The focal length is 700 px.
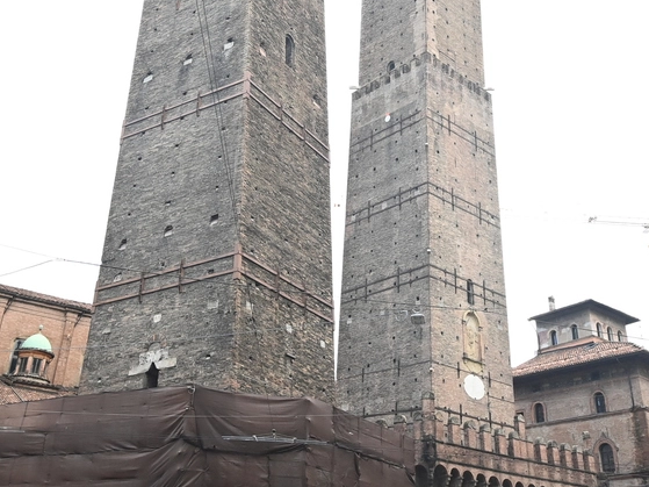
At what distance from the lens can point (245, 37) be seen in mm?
18312

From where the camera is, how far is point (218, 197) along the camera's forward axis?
16.6 meters

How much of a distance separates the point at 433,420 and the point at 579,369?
1245 cm

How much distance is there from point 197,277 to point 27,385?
14.3m

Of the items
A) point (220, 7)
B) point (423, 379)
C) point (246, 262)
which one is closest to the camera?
point (246, 262)

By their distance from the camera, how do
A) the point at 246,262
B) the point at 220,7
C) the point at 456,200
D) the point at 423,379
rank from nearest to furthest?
the point at 246,262 < the point at 220,7 < the point at 423,379 < the point at 456,200

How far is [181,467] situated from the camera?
12611 millimetres

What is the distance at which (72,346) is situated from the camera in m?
29.8

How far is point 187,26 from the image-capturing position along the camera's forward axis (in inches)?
788

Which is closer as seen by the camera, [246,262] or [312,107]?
[246,262]

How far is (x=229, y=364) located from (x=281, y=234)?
13.8 ft

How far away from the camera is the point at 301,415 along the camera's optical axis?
1387 cm

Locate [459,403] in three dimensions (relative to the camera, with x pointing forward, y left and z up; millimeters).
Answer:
(23547, -4602, -5469)

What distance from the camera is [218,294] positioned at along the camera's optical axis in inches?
604

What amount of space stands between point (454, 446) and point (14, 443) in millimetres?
12304

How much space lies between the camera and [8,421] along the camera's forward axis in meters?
15.0

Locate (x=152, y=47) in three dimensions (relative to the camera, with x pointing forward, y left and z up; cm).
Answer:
(2049, 482, 549)

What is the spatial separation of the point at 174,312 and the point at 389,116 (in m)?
17.3

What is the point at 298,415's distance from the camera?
1386 cm

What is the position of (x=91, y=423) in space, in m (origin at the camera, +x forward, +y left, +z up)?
(13.91, 4.60, -3.57)

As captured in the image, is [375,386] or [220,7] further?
[375,386]

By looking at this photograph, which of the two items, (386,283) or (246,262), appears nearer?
(246,262)

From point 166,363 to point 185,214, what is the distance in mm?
3680
